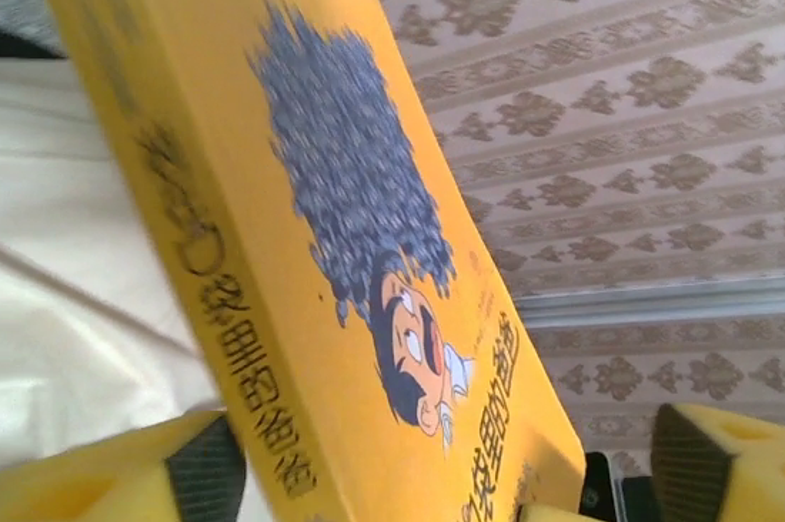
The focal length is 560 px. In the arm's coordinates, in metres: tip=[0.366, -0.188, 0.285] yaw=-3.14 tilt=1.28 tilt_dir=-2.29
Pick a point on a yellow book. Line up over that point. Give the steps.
Yellow book: pixel (396, 412)
Going straight down, the gripper lands at: (365, 433)
Gap right in the image ≈ 0.015 m
Gap up in the image ≈ 0.004 m
Image right, in the arm's axes = (cos(yaw), sin(yaw)) = (cos(-3.14), sin(-3.14)) = (-1.000, -0.002)
Image up, in the arm's axes = (-sin(yaw), cos(yaw)) = (0.002, -1.000)
Move = gap right × image right + gap up × image up = 0.015 × (-1.000, -0.002) + 0.004 × (0.002, -1.000) = (-0.015, -0.004) m
Target = tip + move = (0.366, -0.188) + (-0.015, -0.004) = (0.351, -0.192) m
Distance to move = √((-0.015)² + (-0.004)²) = 0.016 m
Lined up already (within 0.02 m)? 0.016 < 0.02, so yes
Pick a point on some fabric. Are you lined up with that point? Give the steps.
Fabric: pixel (87, 357)
Going straight down, the gripper lands at: (365, 433)
Gap right in the image ≈ 0.079 m, ignoring height (the point only appears left of the landing spot because of the viewpoint)
Gap up in the image ≈ 0.035 m
Image right, in the arm's axes = (cos(yaw), sin(yaw)) = (cos(-3.14), sin(-3.14)) = (-1.000, -0.002)
Image up, in the arm's axes = (-sin(yaw), cos(yaw)) = (0.002, -1.000)
Move = gap right × image right + gap up × image up = 0.079 × (-1.000, -0.002) + 0.035 × (0.002, -1.000) = (-0.079, -0.035) m
Target = tip + move = (0.366, -0.188) + (-0.079, -0.035) = (0.287, -0.223) m
Distance to move = √((-0.079)² + (-0.035)²) = 0.086 m
Lined up (within 0.02 m)? 0.086 ≥ 0.02, so no
